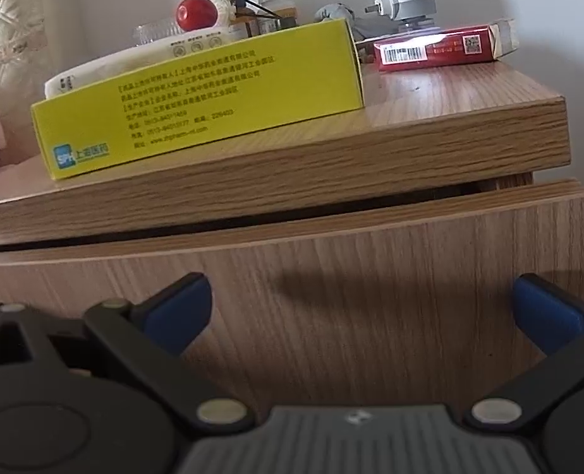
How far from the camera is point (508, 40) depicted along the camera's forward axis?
243 mm

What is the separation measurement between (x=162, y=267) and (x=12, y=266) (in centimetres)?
8.3

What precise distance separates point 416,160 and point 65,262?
137 mm

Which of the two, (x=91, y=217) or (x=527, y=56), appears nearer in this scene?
(x=91, y=217)

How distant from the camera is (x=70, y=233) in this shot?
0.675 feet

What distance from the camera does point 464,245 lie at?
0.419 ft

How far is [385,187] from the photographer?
159 millimetres

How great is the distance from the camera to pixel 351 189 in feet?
0.533

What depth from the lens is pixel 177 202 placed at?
18.2 cm

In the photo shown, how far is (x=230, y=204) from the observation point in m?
0.176

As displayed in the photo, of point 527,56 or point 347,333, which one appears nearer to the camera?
point 347,333

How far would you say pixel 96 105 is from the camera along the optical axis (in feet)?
0.645

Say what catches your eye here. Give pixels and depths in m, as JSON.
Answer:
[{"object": "yellow box", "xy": [201, 105], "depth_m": 0.193}, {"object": "red cigarette pack", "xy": [441, 47], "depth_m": 0.252}]

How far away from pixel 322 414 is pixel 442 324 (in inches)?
3.56

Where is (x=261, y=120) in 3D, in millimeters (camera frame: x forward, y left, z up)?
(193, 13, 49)

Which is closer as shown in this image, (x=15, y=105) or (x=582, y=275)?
(x=582, y=275)

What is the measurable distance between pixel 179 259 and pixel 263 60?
89 millimetres

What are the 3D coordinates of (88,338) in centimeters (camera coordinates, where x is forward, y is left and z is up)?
(8.7, 4.1, -2.1)
